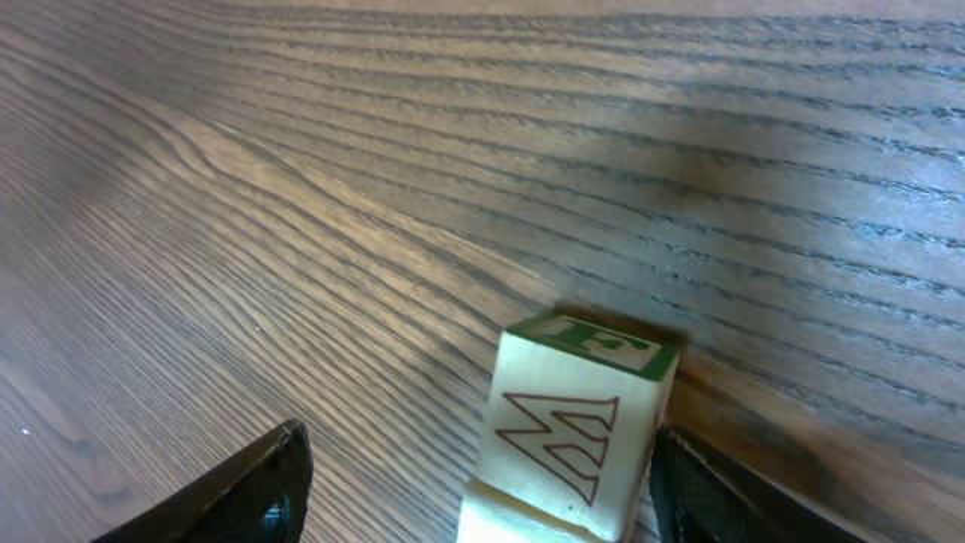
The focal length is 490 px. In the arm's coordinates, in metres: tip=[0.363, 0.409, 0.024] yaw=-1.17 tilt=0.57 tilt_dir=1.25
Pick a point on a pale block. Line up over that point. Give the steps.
Pale block: pixel (584, 376)
Where the gripper would land: (477, 449)
Offset right in the image ≈ 0.020 m
Offset up in the image ≈ 0.016 m
Image right, in the arm's axes = (cos(yaw), sin(yaw)) = (cos(-1.17), sin(-1.17)) = (0.390, -0.921)
Image up, in the arm's axes = (-sin(yaw), cos(yaw)) = (0.921, 0.390)
Move = offset right × image right + offset up × image up = 0.020 × (0.390, -0.921) + 0.016 × (0.921, 0.390) = (0.023, -0.012) m
Goal = tip + move = (0.363, 0.409) + (0.023, -0.012) = (0.386, 0.397) m
Length of the move = √(0.023² + (-0.012)²) = 0.026 m
Already lined up (within 0.02 m)? 0.026 ≥ 0.02, so no
